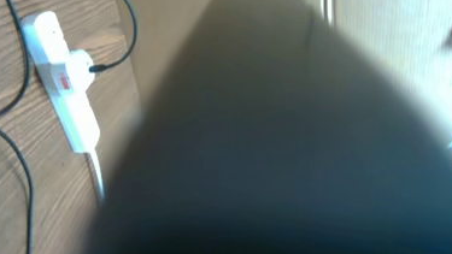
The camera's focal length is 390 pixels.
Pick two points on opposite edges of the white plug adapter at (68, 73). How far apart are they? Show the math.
Real span ≈ 20.1 cm
Edges: (41, 14), (98, 140)
Apparent span = √((98 - 41)² + (140 - 14)²) = 138 px
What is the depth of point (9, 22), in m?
0.47
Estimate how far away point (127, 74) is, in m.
0.85
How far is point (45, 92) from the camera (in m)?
0.53
